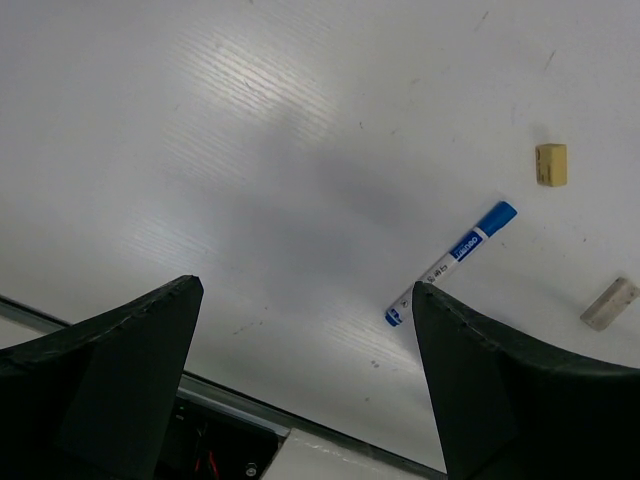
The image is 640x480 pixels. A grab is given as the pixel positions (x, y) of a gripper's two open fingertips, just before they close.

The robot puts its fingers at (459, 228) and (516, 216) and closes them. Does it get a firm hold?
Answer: No

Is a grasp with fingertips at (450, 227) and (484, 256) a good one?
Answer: Yes

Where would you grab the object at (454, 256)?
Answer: [[455, 227], [481, 255]]

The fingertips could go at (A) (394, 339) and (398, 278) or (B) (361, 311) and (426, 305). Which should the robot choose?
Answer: B

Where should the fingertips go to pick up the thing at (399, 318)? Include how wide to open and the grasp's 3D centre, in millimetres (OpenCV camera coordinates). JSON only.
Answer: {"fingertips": [[385, 295], [413, 317]], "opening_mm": 36, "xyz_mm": [71, 57, 352]}

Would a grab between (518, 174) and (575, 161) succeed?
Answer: Yes

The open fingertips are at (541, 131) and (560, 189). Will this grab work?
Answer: Yes

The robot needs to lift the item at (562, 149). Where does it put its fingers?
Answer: [[516, 175], [576, 160]]

